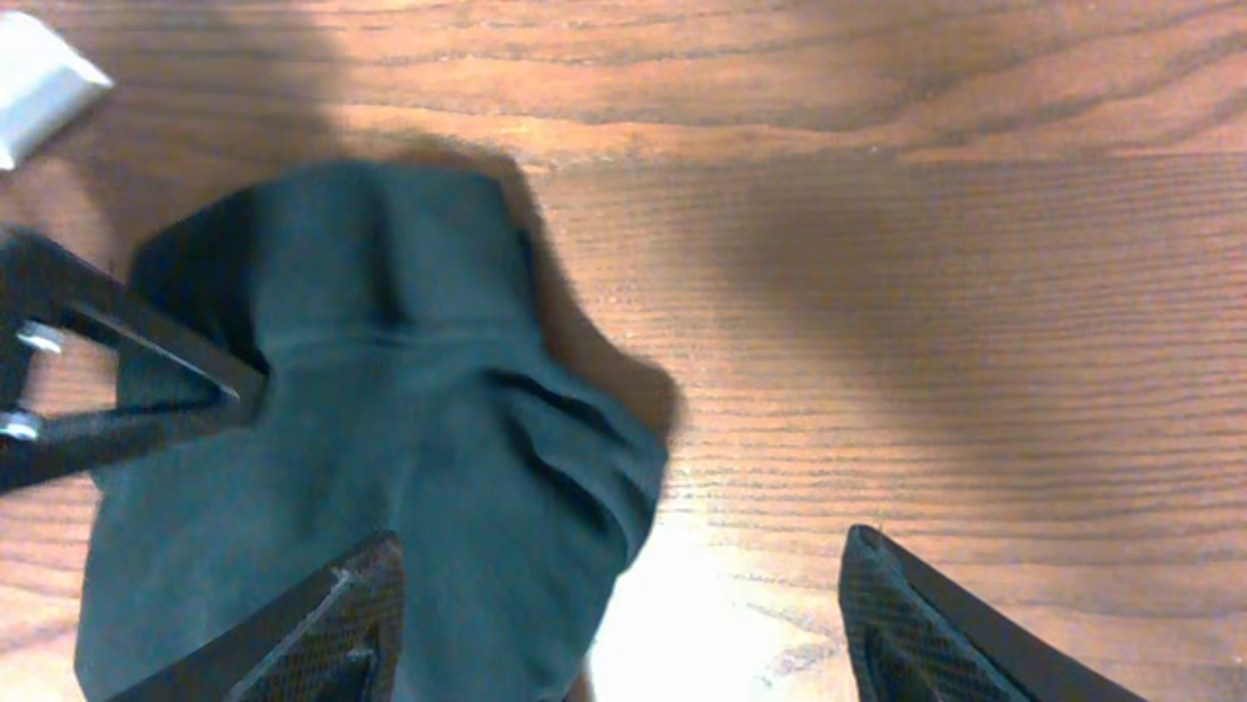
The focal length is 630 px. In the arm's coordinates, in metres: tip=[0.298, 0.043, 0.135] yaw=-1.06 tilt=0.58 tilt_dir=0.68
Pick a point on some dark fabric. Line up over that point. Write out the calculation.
Dark fabric: pixel (347, 273)
Where the gripper would land: (660, 498)
Gap right in the image ≈ -0.122 m
Gap up in the image ≈ 0.085 m
Image right, in the arm's axes = (cos(yaw), sin(yaw)) = (cos(-1.06), sin(-1.06)) = (0.489, -0.872)
Image up, in the arm's axes = (-sin(yaw), cos(yaw)) = (0.872, 0.489)
Move = gap right * image right + gap up * image up = -0.122 * (0.489, -0.872) + 0.085 * (0.872, 0.489) = (0.014, 0.148) m
Target = tip + move = (0.298, 0.043) + (0.014, 0.148) = (0.312, 0.191) m
Distance to move = sqrt(0.014^2 + 0.148^2) = 0.149 m
Lined up already (within 0.02 m)? 0.149 >= 0.02, so no
